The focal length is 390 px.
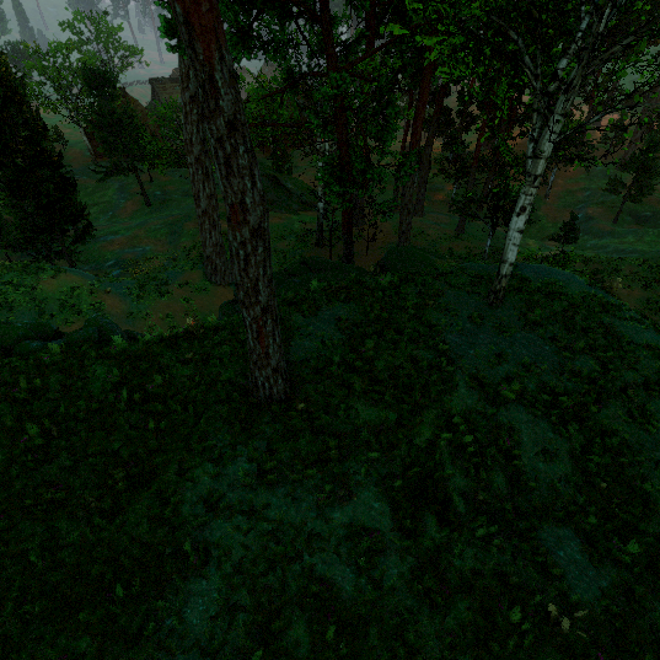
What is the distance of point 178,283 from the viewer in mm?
27961

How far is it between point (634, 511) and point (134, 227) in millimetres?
43312

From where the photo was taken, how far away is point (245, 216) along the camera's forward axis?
22.8ft

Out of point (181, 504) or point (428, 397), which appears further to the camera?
point (428, 397)

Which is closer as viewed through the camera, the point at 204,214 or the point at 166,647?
the point at 166,647

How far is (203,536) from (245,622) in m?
1.72

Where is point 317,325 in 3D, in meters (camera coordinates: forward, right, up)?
(12.37, -0.36, 0.16)

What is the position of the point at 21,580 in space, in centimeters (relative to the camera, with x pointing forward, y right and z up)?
(706, -530, -432)

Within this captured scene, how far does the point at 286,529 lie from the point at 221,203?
41.0 m

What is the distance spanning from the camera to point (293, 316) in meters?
12.7

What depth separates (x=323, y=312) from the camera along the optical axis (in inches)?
506

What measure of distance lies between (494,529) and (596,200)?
166ft

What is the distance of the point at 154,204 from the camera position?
4811 centimetres

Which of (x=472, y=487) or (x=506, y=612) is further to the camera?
(x=472, y=487)

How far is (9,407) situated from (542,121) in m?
15.4

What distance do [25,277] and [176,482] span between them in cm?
2077

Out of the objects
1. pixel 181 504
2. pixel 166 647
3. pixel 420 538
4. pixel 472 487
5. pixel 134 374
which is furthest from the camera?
pixel 134 374

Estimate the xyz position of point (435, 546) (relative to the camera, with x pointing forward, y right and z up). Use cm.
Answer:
(760, 208, -424)

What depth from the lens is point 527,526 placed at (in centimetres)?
851

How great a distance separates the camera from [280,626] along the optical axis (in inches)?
255

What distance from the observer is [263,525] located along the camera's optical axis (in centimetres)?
778

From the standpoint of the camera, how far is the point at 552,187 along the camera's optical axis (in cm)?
5034

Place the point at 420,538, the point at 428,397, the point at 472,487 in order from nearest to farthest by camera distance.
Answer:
the point at 420,538 → the point at 472,487 → the point at 428,397
